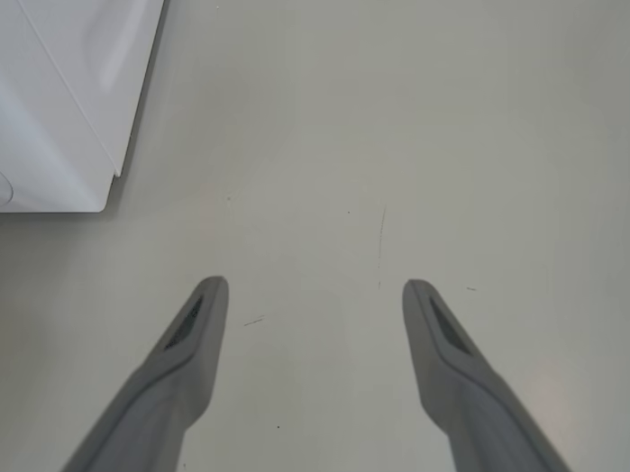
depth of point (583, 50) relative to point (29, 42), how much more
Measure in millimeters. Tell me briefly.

203 millimetres farther.

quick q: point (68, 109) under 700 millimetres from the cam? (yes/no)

Yes

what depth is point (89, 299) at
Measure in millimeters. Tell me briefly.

Close to 327 millimetres.

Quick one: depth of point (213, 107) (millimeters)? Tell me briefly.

Close to 414 millimetres.

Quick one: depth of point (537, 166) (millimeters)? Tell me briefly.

Approximately 375 millimetres.

